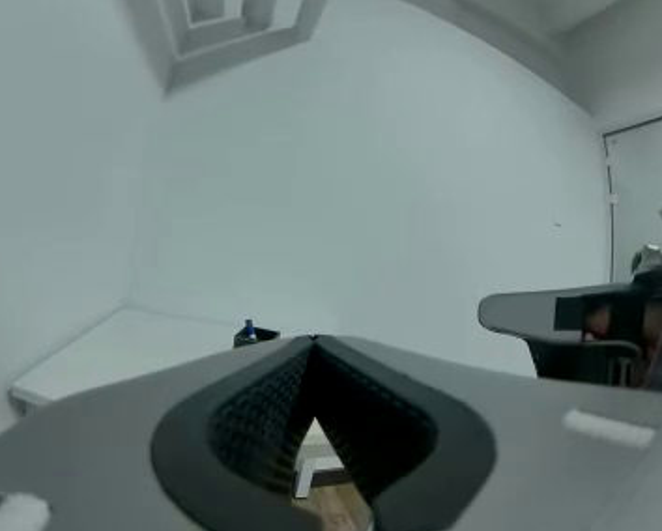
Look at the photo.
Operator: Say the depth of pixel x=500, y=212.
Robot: ~143.4 cm
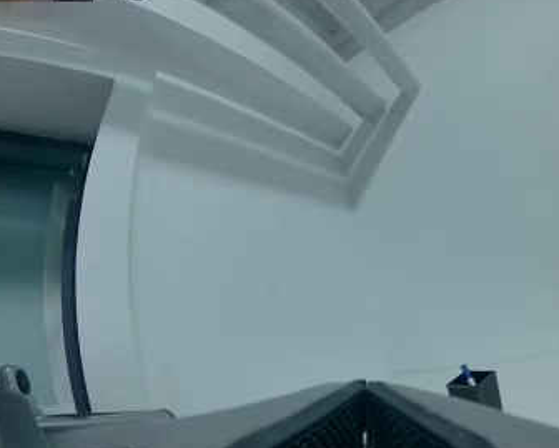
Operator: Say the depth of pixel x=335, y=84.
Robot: ~105.4 cm
